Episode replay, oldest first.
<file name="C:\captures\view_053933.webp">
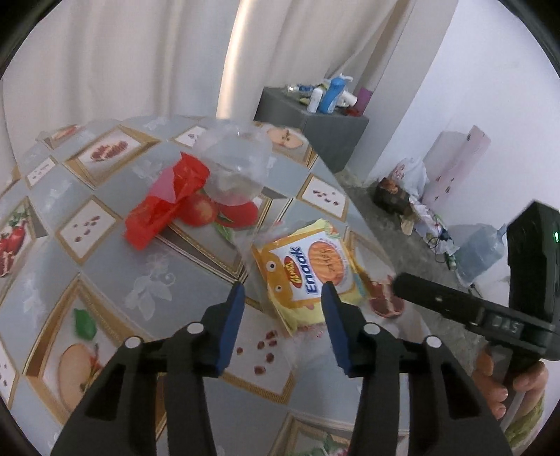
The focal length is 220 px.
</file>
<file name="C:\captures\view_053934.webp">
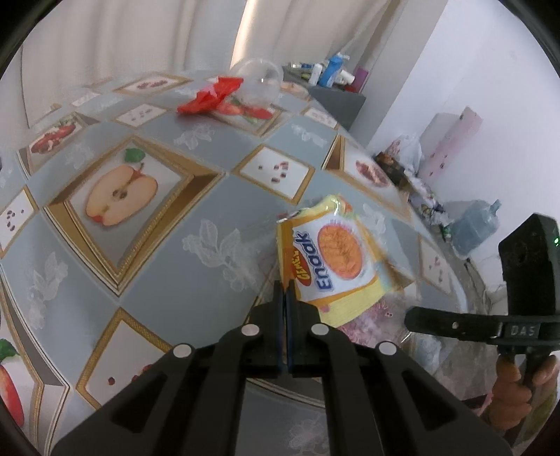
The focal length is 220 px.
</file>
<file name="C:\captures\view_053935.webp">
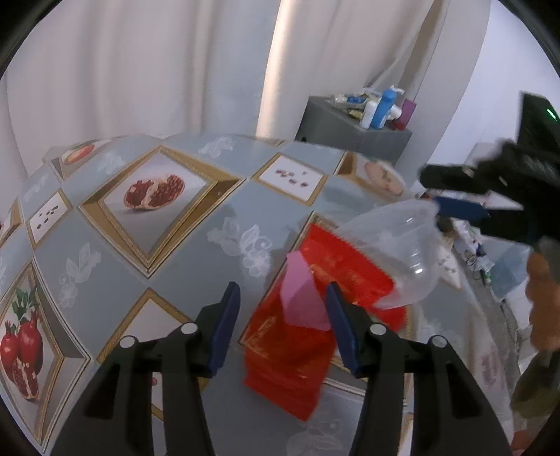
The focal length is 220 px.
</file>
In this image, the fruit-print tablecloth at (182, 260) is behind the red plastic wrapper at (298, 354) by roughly 1.3 in.
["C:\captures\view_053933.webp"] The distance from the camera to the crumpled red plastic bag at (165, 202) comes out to 6.7 in.
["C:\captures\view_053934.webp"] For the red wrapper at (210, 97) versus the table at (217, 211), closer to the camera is the table.
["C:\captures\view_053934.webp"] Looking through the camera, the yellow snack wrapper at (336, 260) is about 5.4 in away.
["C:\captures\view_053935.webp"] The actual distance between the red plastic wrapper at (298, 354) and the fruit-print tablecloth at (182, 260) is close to 3.9 in.
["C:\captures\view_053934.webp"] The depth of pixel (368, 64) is 39.3 in.
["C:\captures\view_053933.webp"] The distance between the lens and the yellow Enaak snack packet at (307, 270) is 7.1 in.
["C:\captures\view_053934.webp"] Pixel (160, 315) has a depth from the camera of 4.1 in.
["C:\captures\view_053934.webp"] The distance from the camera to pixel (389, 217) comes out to 8.6 in.
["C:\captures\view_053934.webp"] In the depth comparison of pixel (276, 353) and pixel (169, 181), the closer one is pixel (276, 353).
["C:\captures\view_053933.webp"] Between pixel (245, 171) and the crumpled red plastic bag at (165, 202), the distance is 3.1 in.
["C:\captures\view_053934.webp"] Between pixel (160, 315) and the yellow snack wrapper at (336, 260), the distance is 4.5 in.
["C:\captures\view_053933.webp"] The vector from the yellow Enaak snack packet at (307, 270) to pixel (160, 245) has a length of 5.1 in.
